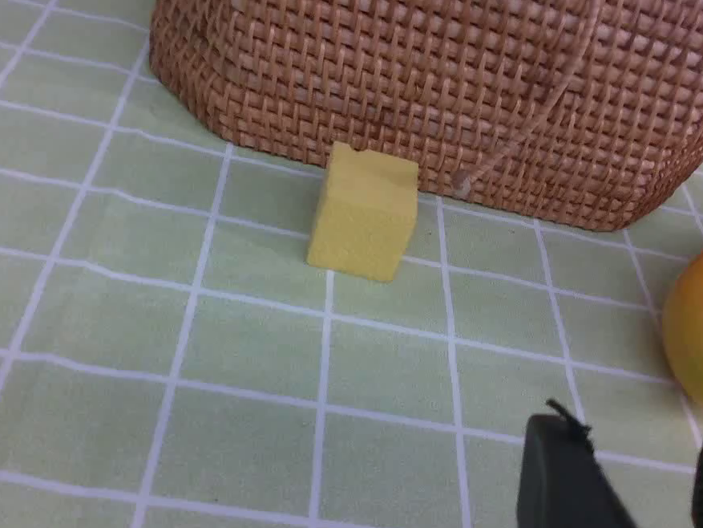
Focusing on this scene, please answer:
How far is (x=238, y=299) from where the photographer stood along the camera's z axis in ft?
0.829

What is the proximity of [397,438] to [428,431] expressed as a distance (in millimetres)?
12

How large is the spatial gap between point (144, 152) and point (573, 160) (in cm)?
17.9

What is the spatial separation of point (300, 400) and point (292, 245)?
0.073 meters

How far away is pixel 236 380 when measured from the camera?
22.8 cm

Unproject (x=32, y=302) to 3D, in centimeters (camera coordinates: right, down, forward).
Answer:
(-9.9, 1.2, 22.7)

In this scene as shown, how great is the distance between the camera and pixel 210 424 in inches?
8.44

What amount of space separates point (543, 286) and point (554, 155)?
0.182ft

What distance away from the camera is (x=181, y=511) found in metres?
0.193

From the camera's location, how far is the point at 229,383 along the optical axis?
0.742 ft

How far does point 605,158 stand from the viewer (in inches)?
12.07

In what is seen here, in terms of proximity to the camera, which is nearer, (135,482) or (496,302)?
(135,482)

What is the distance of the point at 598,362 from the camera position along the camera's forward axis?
28.4cm

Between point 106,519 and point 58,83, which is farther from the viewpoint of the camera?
point 58,83

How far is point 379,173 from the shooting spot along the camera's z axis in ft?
0.880

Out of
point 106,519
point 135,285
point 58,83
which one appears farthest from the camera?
point 58,83

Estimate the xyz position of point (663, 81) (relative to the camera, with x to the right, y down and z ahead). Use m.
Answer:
(0.120, -0.070, 0.280)

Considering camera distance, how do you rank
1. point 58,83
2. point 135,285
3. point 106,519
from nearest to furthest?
point 106,519 < point 135,285 < point 58,83

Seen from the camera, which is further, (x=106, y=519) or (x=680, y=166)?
(x=680, y=166)

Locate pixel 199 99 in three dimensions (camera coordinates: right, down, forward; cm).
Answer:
(-6.4, -6.9, 30.9)

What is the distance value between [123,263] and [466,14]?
6.00 inches

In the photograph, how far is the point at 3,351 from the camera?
0.212 meters

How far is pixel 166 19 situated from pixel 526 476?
26.3 centimetres
